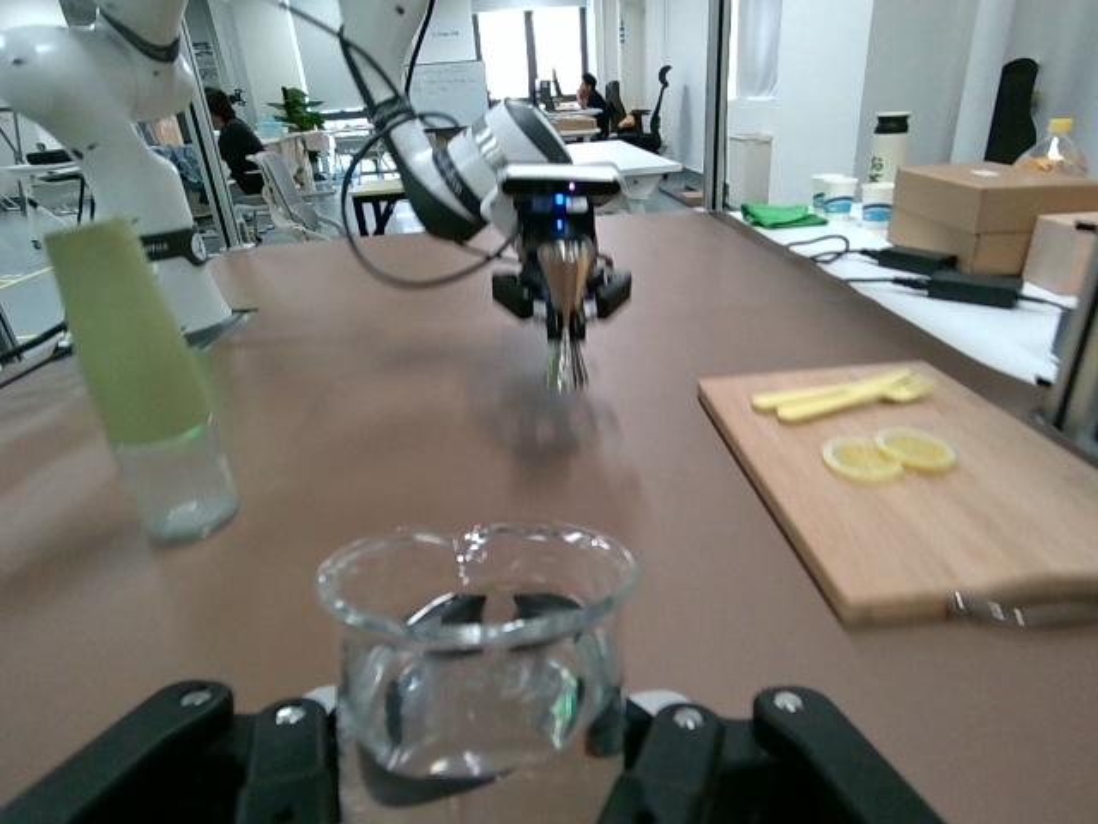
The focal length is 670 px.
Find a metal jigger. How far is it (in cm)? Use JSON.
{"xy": [567, 261], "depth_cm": 51.2}
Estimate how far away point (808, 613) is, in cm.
39.5
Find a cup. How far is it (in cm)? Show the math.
Location: (482, 711)
Opposite edges: (342, 673), (621, 673)
Apparent size = 621 - 342 = 279 px
True size ≈ 4.1 cm
Distance from the camera = focal length * true size / apparent size = 670 * 4.1 / 279 = 9.8 cm
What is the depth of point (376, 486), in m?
0.558
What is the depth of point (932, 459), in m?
0.500
